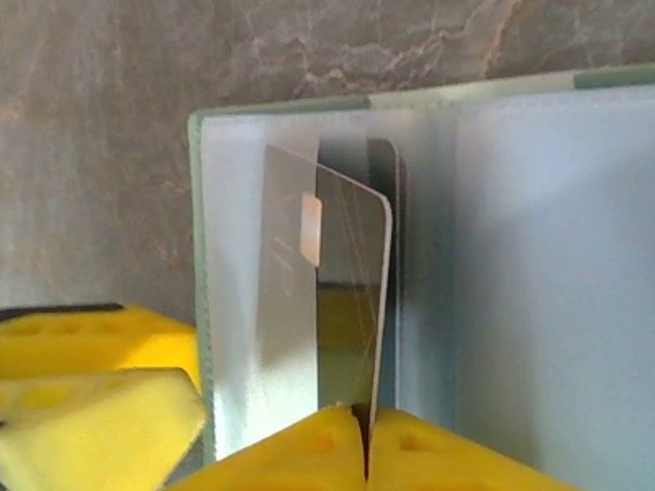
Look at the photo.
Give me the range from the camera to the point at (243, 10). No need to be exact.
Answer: approx. 15 cm
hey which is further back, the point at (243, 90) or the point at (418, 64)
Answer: the point at (243, 90)
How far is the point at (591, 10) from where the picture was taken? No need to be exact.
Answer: approx. 8 cm
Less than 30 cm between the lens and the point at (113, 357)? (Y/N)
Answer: Y
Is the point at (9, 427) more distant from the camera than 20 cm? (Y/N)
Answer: N
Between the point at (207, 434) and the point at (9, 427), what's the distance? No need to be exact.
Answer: approx. 5 cm
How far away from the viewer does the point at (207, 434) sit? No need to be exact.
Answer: approx. 17 cm
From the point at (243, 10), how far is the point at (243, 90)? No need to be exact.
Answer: approx. 2 cm
